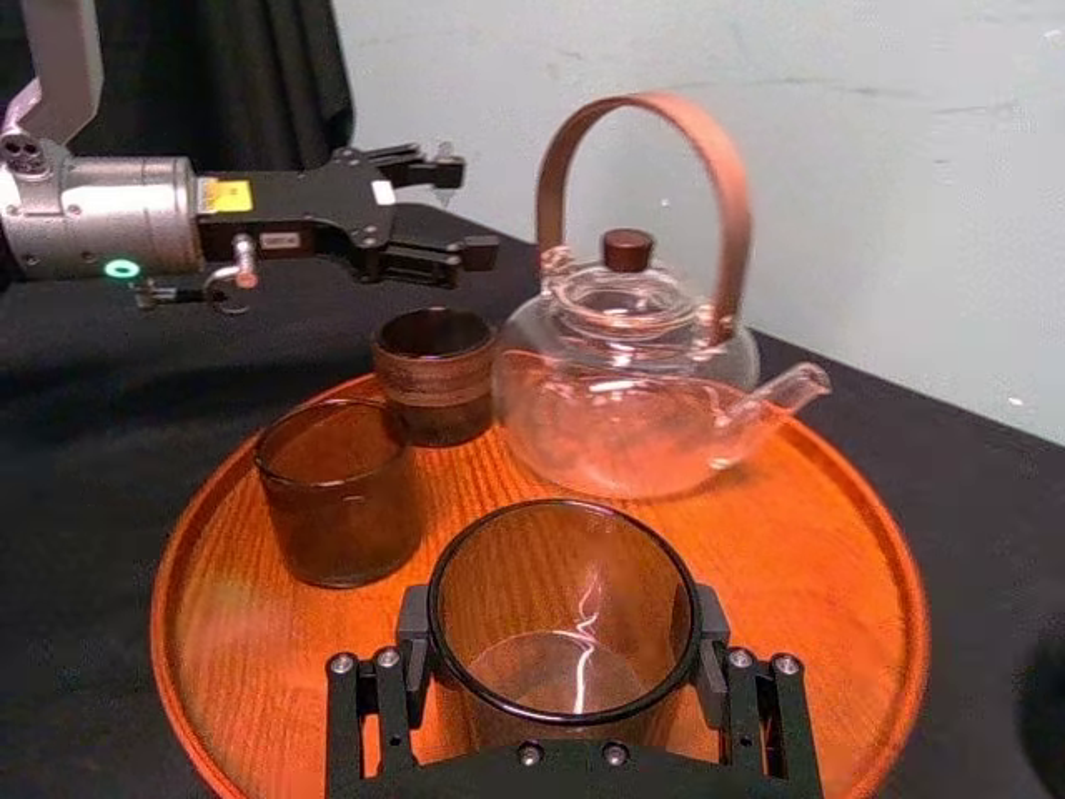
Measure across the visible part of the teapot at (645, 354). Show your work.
True size ≈ 19.3 cm
Edge pixels: (556, 133), (698, 487)
Size in the image = √((698 − 556)² + (487 − 133)²) = 381 px
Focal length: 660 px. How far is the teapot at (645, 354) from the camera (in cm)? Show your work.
Distance = focal length × true size / size in the image = 660 × 19.3 / 381 = 33.4 cm
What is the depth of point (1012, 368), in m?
0.406
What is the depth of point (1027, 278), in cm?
38.5
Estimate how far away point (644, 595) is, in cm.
18.5
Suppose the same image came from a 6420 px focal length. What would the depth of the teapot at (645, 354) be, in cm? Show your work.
Distance = focal length × true size / size in the image = 6420 × 19.3 / 381 = 325.2 cm
